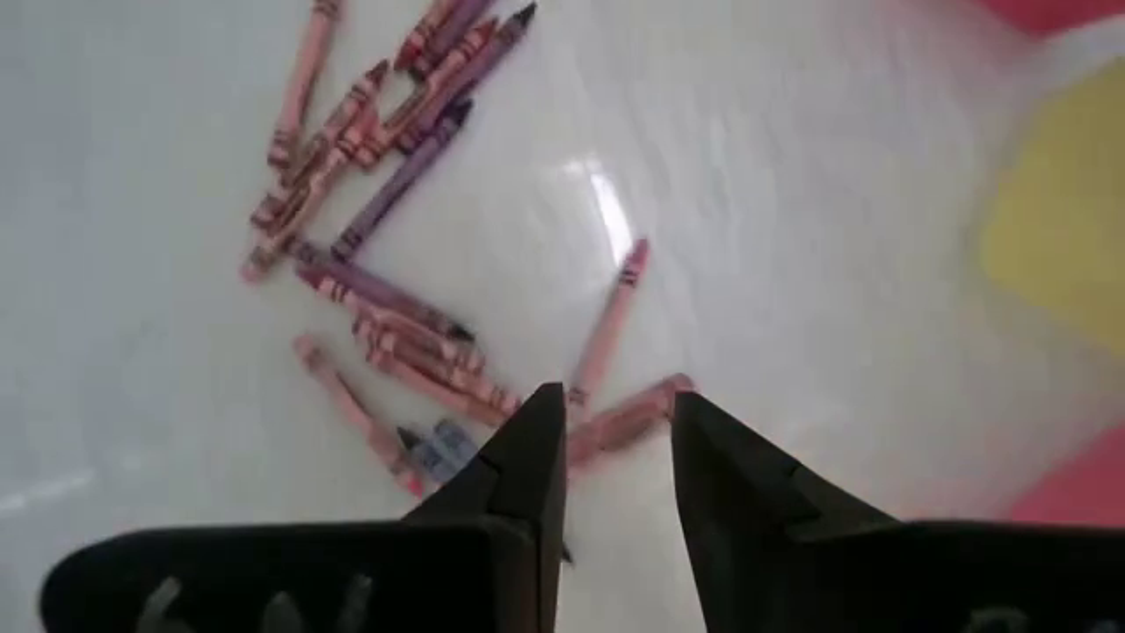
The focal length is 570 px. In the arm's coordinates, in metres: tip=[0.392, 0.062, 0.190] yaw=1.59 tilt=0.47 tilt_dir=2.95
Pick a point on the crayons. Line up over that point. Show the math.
Crayons: pixel (380, 123)
Going straight down, the gripper lands at: (558, 390)
Error right in the picture ≈ -0.079 m
Error up in the picture ≈ 0.114 m
Picture right, in the arm's axes = (cos(yaw), sin(yaw)) = (cos(1.59), sin(1.59)) = (-0.019, 1.000)
Picture up, in the arm's axes = (-sin(yaw), cos(yaw)) = (-1.000, -0.019)
Move = error right × picture right + error up × picture up = -0.079 × (-0.019, 1.000) + 0.114 × (-1.000, -0.019) = (-0.112, -0.081) m
New position = tip + move = (0.392, 0.062) + (-0.112, -0.081) = (0.280, -0.019) m
Distance to move = √((-0.112)² + (-0.081)²) = 0.138 m
Already lined up (within 0.02 m)? 0.138 ≥ 0.02, so no
